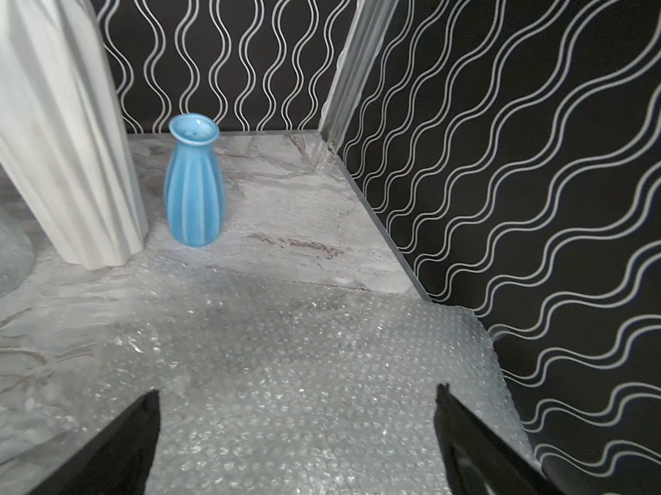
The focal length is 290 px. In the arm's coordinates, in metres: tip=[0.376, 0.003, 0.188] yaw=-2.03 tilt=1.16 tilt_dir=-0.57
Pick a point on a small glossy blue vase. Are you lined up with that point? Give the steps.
Small glossy blue vase: pixel (192, 194)
Going straight down, the gripper lands at: (247, 464)
Gap right in the image ≈ -0.083 m
Gap up in the image ≈ 0.179 m
Image right, in the arm's axes = (cos(yaw), sin(yaw)) = (cos(-2.03), sin(-2.03)) = (-0.443, -0.896)
Image up, in the arm's axes = (-sin(yaw), cos(yaw)) = (0.896, -0.443)
Move = gap right · image right + gap up · image up = -0.083 · (-0.443, -0.896) + 0.179 · (0.896, -0.443) = (0.197, -0.005) m
Target = tip + move = (0.376, 0.003) + (0.197, -0.005) = (0.573, -0.002) m
Length of the move = √(0.197² + (-0.005)²) = 0.197 m
Lined up (within 0.02 m)? 0.197 ≥ 0.02, so no
